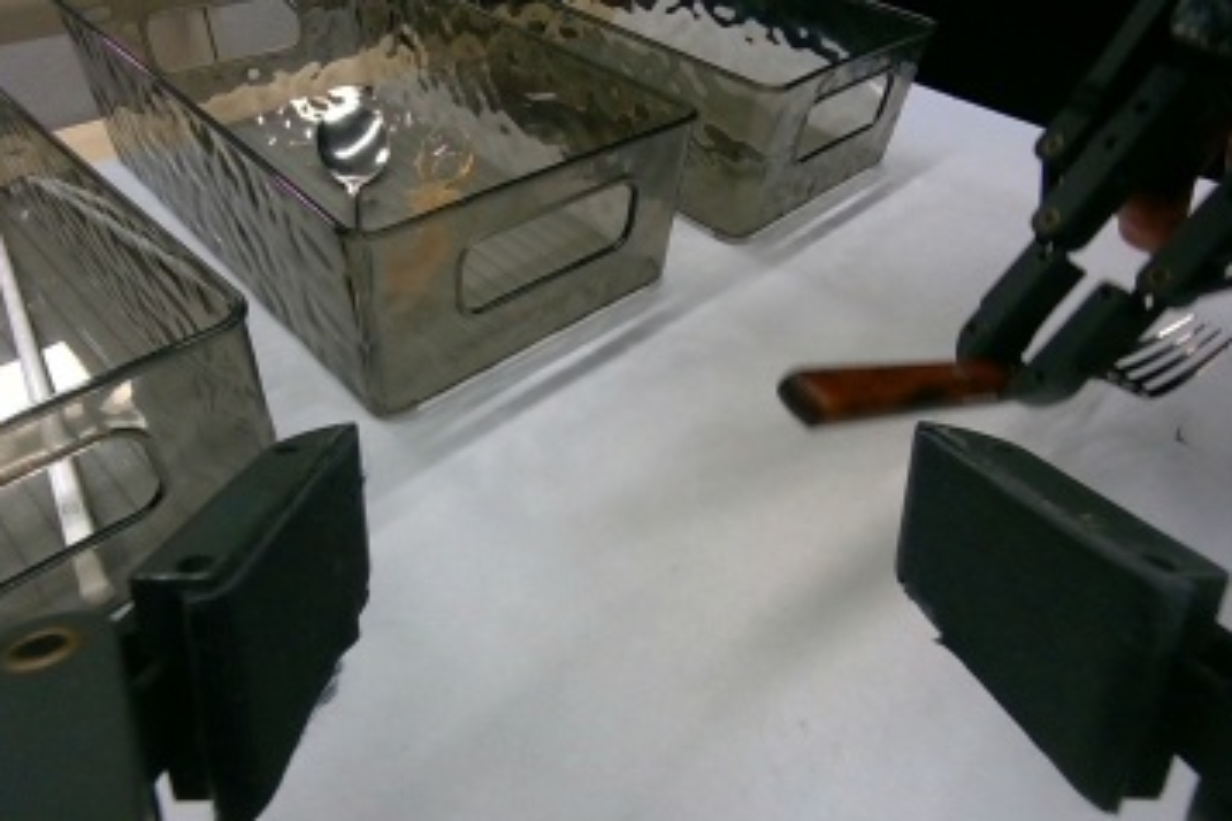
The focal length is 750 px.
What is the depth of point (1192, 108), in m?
0.196
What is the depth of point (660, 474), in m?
0.257
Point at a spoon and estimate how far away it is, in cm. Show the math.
Position in the image: (350, 119)
Endpoints: (323, 154), (385, 123)
Size in pixels = sqrt((385 - 323)**2 + (154 - 123)**2) = 69 px
Real size ~ 3.4 cm
Depth = focal length * real size / size in pixels = 750 * 3.4 / 69 = 37.0 cm
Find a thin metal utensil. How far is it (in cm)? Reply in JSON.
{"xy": [74, 519], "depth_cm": 21.6}
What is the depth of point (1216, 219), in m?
0.183
